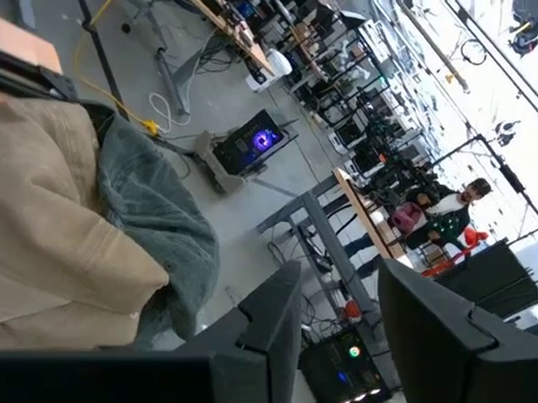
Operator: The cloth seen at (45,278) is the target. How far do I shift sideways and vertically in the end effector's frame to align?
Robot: Left: 16.2 cm / down: 5.8 cm.
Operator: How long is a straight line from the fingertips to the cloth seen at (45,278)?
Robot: 19.6 cm.
